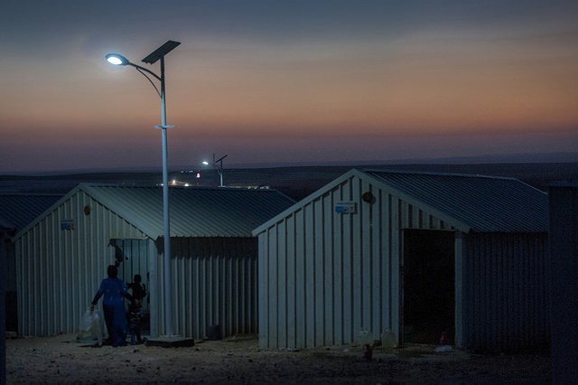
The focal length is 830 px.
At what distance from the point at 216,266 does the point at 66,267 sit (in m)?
4.14

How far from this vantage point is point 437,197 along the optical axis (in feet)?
57.7

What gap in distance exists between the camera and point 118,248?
70.7 feet

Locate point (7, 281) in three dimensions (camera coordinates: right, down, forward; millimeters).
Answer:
(-8949, 2830, 26297)

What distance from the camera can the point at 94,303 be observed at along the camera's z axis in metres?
17.6

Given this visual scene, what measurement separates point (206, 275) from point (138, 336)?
9.07 feet

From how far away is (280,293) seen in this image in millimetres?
18719

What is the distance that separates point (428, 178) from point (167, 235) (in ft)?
20.5

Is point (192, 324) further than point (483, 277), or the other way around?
point (192, 324)

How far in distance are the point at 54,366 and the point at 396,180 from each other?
7.99m

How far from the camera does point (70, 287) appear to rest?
22156 millimetres

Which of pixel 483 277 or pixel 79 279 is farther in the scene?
pixel 79 279

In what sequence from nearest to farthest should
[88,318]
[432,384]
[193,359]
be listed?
[432,384], [193,359], [88,318]

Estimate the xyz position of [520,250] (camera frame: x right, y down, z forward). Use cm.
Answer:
(484, 122, 1727)

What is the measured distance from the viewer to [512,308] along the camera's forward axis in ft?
56.3

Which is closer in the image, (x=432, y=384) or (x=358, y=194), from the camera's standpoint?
(x=432, y=384)

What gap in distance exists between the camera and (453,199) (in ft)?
59.0

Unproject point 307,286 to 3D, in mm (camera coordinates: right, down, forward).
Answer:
(407, 2075, 18172)

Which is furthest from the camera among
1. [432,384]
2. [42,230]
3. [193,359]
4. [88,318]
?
[42,230]

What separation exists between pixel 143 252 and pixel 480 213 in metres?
11.6

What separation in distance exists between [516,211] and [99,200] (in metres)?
10.3

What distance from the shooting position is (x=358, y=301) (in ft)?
56.3

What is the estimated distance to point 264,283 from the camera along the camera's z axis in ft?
62.3
